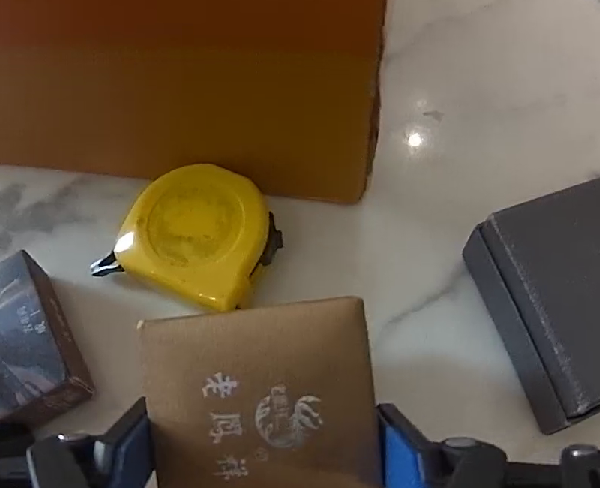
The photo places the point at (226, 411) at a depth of 11.9cm.
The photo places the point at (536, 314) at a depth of 16.2cm.
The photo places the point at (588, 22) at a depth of 27.0cm.
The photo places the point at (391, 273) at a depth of 20.4cm.
